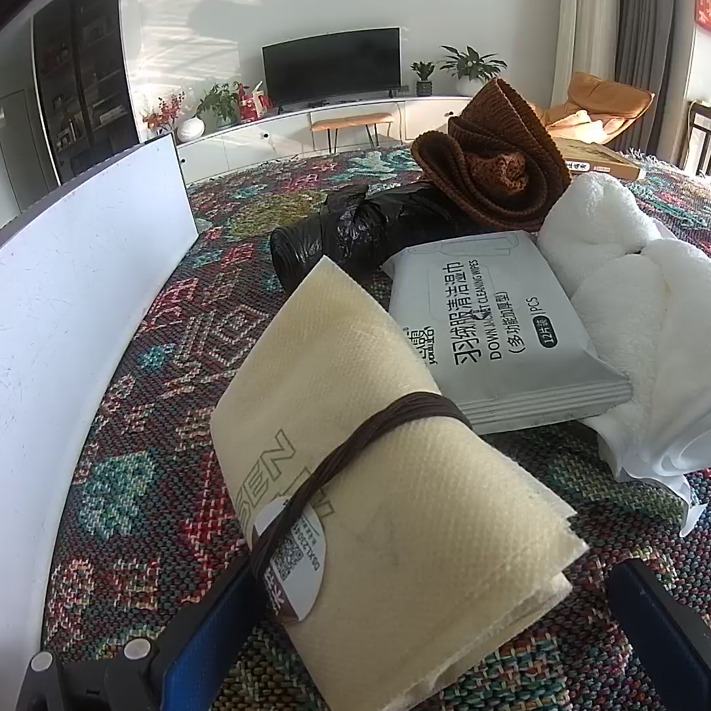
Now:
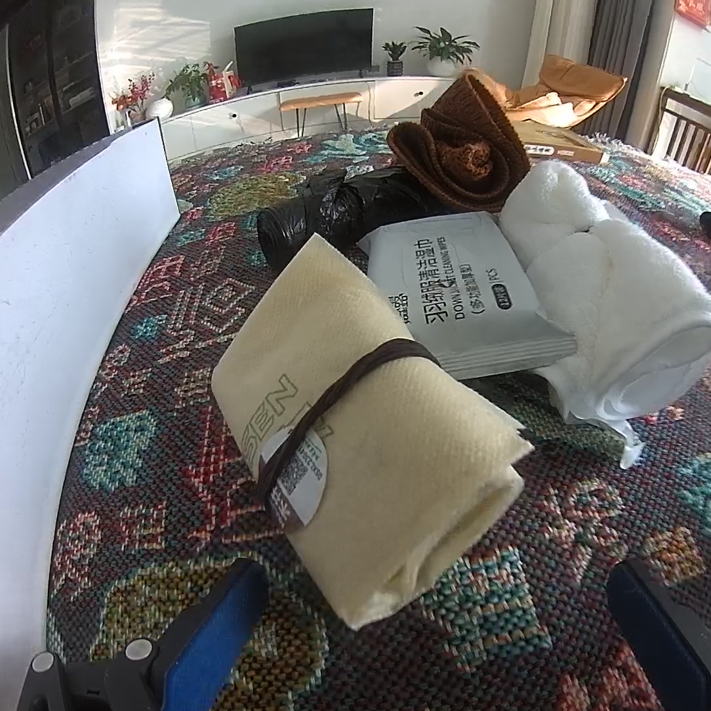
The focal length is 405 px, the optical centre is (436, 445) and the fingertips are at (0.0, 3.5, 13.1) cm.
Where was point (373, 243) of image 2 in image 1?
[397, 266]
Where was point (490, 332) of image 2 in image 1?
[531, 375]
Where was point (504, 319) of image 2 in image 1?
[547, 359]
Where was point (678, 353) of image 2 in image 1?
out of view
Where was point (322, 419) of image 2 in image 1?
[322, 493]
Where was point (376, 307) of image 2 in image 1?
[393, 348]
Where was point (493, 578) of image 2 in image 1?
[526, 672]
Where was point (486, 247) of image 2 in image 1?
[524, 271]
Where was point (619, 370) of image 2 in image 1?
[683, 422]
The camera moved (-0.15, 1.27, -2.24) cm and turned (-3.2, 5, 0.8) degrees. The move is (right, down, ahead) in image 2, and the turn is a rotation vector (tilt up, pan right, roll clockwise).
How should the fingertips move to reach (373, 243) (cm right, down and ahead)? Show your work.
Match in image 1: (397, 266)
Lens distortion: too large to triangulate
Depth by eye ≈ 18.4 cm
Right of the camera ≈ -3.2 cm
Down from the camera ≈ -10.2 cm
From the fingertips = (right, down, depth) - fingertips = (-3.2, -10.2, 18.4) - (0.0, 3.5, 13.1) = (-3.2, -13.7, 5.3) cm
Between the fingers? no
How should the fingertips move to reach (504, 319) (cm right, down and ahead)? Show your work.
Match in image 1: (547, 359)
Lens distortion: too large to triangulate
Depth by eye ≈ 13.9 cm
Right of the camera ≈ 2.4 cm
Down from the camera ≈ -4.5 cm
From the fingertips = (right, down, depth) - fingertips = (2.4, -4.5, 13.9) - (0.0, 3.5, 13.1) = (2.4, -8.0, 0.8) cm
Between the fingers? no
